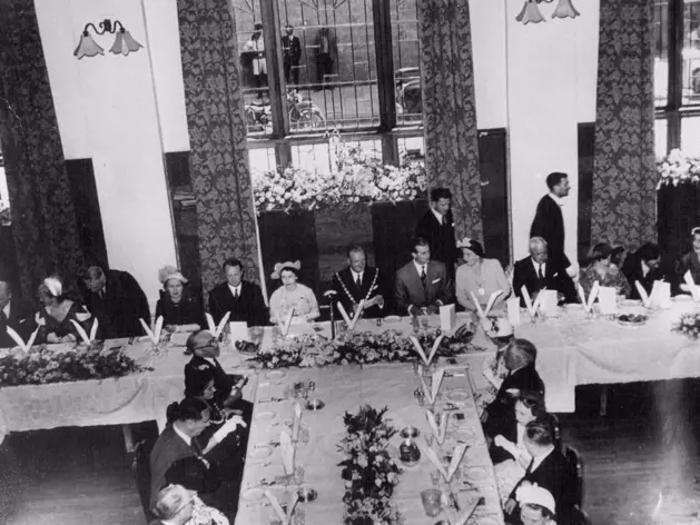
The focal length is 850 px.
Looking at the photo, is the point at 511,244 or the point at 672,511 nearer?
the point at 672,511

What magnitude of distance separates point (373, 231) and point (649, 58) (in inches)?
130

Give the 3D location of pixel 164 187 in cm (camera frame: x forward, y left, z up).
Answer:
(914, 199, 80)

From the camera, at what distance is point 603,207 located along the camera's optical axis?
30.0 feet

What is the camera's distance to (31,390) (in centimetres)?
609

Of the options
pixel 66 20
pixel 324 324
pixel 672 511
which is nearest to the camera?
pixel 672 511

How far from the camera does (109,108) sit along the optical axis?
8924mm

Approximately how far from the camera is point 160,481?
4776 mm

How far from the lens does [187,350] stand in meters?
6.36

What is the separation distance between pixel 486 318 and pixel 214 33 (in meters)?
4.09

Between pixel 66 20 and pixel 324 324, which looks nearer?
pixel 324 324

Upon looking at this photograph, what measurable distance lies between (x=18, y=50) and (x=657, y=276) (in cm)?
659

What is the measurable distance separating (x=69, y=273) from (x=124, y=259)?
587 millimetres

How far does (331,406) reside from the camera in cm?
548

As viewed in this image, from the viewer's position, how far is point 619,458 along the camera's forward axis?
241 inches

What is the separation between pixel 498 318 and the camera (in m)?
6.49

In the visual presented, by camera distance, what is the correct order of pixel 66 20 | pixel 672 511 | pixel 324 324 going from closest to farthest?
pixel 672 511
pixel 324 324
pixel 66 20

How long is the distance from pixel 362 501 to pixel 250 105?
607 centimetres

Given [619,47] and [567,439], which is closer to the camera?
[567,439]

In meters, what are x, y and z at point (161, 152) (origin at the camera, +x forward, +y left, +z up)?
(9.05, 1.99, 1.16)

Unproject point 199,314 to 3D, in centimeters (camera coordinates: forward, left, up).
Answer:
(754, 133, -46)

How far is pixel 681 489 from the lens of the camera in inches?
224

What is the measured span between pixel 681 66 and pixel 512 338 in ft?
17.1
